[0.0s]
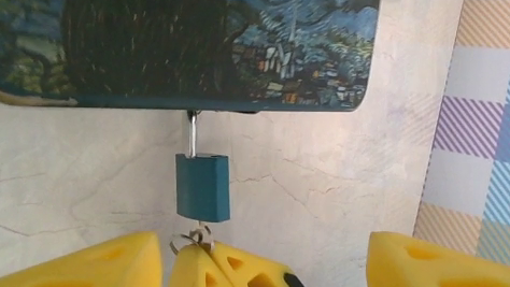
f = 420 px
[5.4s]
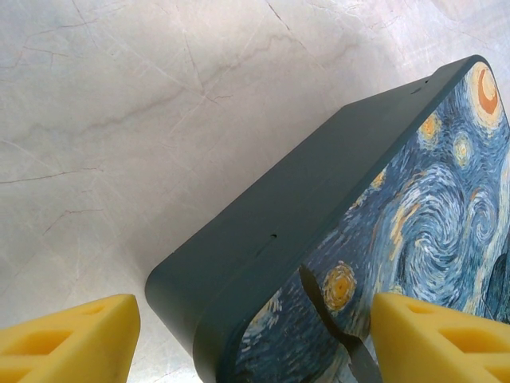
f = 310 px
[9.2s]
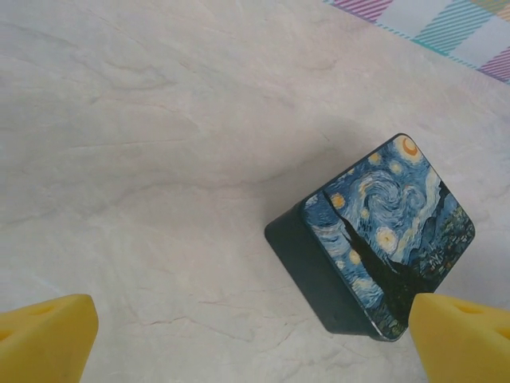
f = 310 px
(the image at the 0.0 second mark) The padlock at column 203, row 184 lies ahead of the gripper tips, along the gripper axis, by 56 millimetres.
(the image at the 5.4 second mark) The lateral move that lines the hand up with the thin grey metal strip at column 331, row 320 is 21 millimetres right.
